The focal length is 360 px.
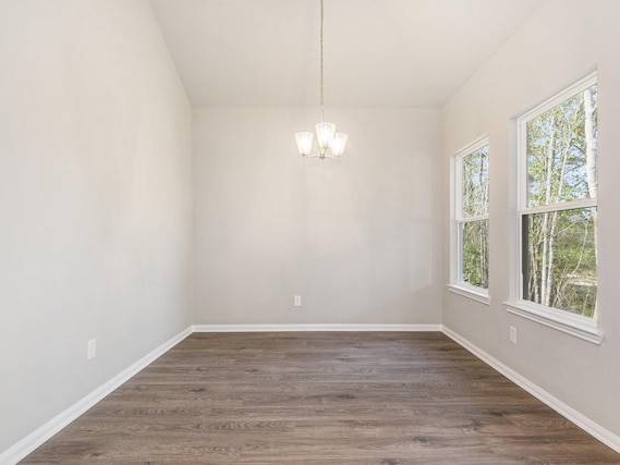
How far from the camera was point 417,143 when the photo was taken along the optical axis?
4432mm

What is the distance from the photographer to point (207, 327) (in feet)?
14.6

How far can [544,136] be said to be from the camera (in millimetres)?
2639

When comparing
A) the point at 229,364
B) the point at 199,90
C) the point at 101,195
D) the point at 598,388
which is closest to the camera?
the point at 598,388

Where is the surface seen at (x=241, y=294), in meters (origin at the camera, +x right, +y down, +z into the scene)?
(-0.84, 0.76, 4.45)

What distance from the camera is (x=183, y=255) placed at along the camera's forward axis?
417cm

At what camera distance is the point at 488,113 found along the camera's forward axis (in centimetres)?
328

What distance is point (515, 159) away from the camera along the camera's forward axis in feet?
9.60

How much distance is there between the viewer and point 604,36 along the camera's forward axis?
1971 millimetres

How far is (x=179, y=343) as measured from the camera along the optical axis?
12.9 feet

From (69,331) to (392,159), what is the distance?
364 cm

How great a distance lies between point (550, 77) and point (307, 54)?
229cm

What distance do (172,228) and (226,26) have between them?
2080 millimetres

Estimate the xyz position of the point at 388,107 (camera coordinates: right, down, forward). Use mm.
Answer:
(957, -1528, 4409)

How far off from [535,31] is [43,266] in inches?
140

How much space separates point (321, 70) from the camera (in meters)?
3.82

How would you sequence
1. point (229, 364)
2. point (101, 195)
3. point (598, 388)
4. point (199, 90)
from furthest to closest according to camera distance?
1. point (199, 90)
2. point (229, 364)
3. point (101, 195)
4. point (598, 388)

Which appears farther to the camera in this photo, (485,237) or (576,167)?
(485,237)

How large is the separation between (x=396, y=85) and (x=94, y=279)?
11.6 feet

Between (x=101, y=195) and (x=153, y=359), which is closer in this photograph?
(x=101, y=195)

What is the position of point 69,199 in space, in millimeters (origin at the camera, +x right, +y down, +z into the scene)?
(-1472, -200, 2237)

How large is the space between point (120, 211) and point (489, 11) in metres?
3.33
